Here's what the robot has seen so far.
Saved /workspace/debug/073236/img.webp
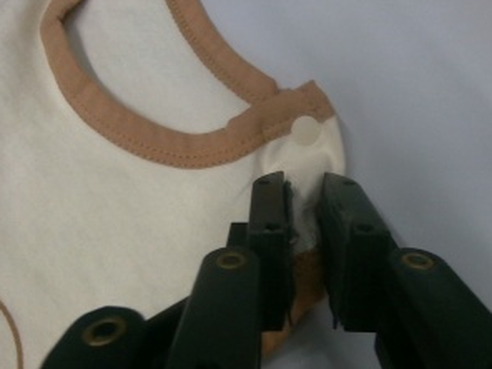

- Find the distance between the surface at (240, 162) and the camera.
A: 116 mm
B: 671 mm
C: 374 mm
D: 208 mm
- A
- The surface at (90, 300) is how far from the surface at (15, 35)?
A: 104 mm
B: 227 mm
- A
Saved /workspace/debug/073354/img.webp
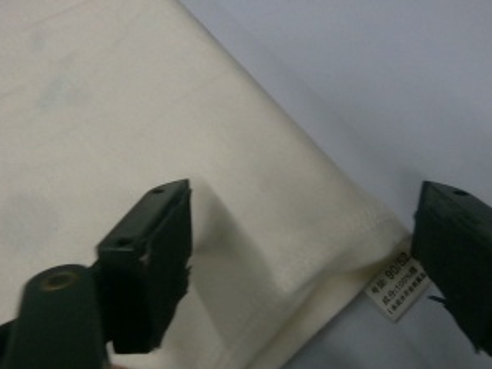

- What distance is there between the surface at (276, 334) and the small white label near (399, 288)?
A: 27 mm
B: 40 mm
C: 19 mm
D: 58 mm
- B
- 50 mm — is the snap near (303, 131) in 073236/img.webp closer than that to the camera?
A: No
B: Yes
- A
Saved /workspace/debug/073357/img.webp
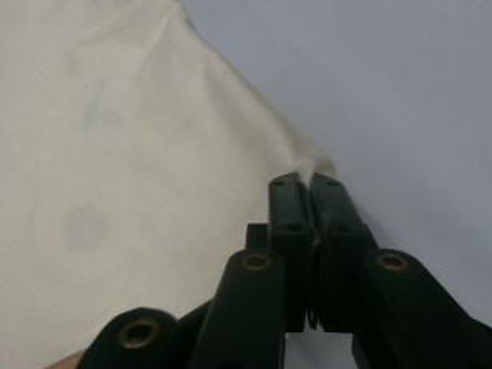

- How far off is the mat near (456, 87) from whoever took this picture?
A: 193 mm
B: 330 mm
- A
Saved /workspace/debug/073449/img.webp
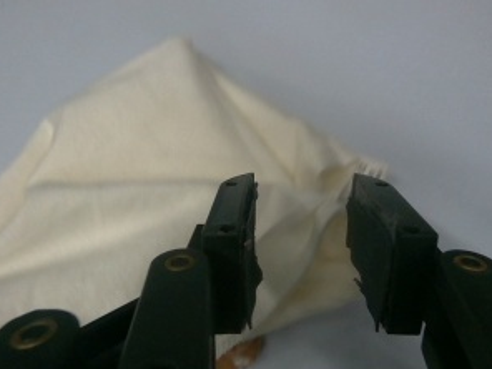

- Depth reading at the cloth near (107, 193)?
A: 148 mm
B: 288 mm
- A
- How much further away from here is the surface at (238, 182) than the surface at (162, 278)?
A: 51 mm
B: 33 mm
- B
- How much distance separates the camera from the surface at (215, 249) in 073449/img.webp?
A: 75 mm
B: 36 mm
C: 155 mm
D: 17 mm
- A
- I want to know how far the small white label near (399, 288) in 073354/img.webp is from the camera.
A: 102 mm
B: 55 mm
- A
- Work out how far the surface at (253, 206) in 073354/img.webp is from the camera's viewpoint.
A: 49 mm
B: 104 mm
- B
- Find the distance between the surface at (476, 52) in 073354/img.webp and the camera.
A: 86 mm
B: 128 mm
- B
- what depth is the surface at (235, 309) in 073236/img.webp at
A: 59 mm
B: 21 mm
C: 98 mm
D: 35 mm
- A
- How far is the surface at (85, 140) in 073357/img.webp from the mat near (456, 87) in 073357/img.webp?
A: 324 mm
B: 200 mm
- B
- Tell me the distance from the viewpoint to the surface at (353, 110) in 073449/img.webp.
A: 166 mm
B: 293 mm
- A
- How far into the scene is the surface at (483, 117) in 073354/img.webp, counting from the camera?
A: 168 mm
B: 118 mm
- B
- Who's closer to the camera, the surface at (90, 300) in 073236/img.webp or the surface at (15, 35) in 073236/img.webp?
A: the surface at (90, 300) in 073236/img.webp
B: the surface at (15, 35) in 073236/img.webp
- A
